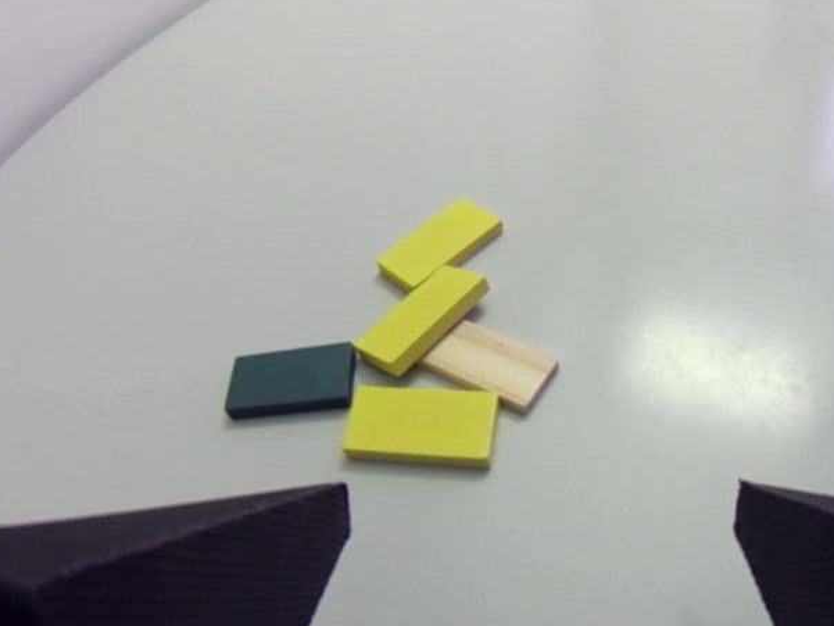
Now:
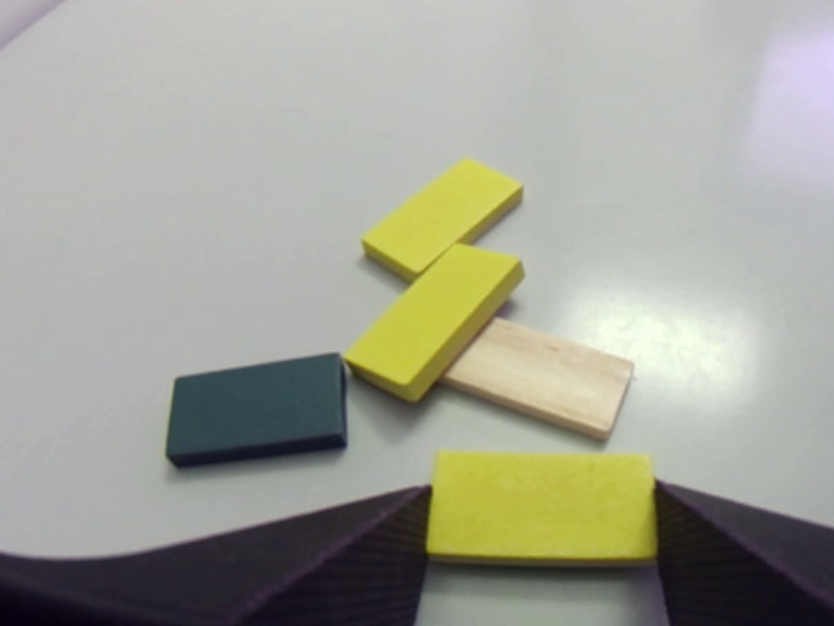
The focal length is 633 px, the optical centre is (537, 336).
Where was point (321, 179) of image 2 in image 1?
[354, 214]
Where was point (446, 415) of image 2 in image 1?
[420, 387]
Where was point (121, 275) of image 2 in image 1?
[200, 284]
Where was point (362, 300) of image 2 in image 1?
[374, 305]
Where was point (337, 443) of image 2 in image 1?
[345, 404]
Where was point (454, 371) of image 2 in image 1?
[429, 357]
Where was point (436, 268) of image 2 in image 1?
[427, 283]
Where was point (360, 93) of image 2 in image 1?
[391, 143]
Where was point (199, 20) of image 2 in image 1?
[266, 71]
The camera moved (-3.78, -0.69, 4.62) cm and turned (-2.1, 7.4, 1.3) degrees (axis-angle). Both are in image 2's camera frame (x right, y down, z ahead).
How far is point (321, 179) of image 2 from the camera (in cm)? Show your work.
In image 1: (354, 214)
Lens distortion: too large to triangulate
Depth ≈ 17.9 cm
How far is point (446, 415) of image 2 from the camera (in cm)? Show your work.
In image 1: (420, 387)
Lens distortion: small
Corrected for the turn = (420, 387) rotated by (2.1, -7.4, -1.3) degrees = (334, 369)
Parallax in x = 334 - 446 = -112 px
Pixels from centre = 334 - 537 = -203 px
Depth = (focal length × move right - pixels from centre × move ahead) / parallax = (633 × (-3.78) - (-203) × 4.62) / (-112) = (-2392.74 - (-937.86)) / (-112) = -1454.88 / (-112) = 13.0 cm
